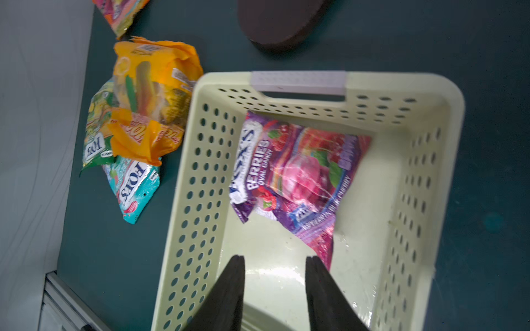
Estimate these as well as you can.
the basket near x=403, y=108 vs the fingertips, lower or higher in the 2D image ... higher
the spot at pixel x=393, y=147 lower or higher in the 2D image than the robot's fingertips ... higher
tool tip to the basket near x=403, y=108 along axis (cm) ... 7.9
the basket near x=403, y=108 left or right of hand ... right
